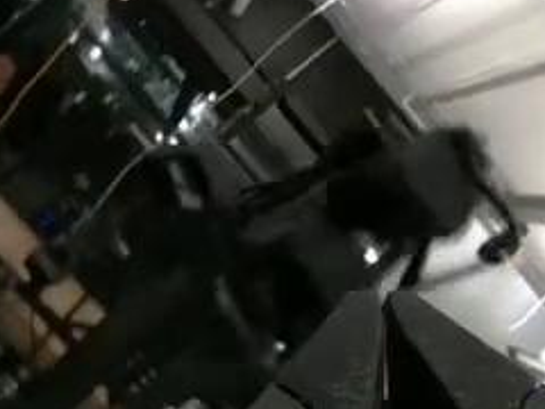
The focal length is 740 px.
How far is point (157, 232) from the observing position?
411 millimetres

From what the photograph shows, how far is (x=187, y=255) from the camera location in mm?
403

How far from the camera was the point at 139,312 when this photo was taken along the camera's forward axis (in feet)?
1.342

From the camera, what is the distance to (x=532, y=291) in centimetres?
478.9

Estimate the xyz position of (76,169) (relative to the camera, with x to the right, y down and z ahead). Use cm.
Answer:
(-116.8, -21.1, 448.2)

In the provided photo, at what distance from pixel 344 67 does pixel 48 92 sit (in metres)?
1.846

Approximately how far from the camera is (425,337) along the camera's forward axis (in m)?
0.087

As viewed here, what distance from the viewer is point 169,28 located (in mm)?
4585

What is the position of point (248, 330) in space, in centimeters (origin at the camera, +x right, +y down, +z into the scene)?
(-1.3, 6.9, 40.9)

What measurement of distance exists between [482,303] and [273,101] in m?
1.884

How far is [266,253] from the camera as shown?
0.425 m

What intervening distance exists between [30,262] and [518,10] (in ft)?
7.883

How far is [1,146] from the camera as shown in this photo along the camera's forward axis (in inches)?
172.62

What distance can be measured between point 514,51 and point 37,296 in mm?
2574

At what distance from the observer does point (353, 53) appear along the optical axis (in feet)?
15.850

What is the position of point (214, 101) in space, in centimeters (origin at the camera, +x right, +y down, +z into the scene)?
(-35.5, -64.6, 463.6)
